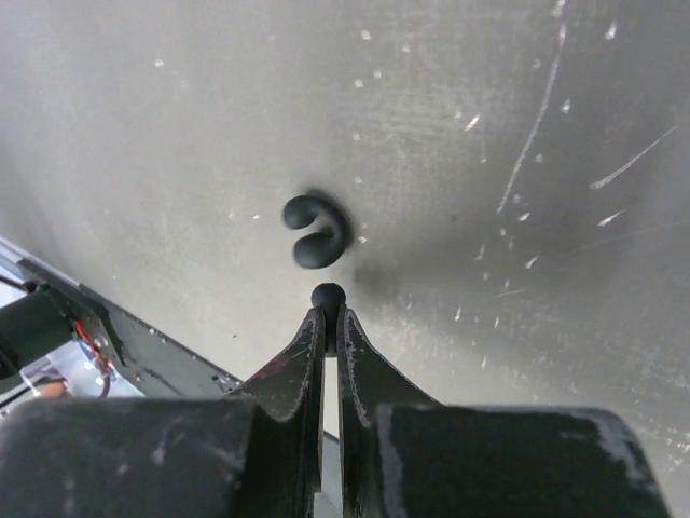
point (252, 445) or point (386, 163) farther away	point (386, 163)
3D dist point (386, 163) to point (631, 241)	2.6 inches
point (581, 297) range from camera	4.4 inches
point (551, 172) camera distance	4.0 inches
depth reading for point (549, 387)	5.2 inches
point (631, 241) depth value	3.8 inches
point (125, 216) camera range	10.4 inches
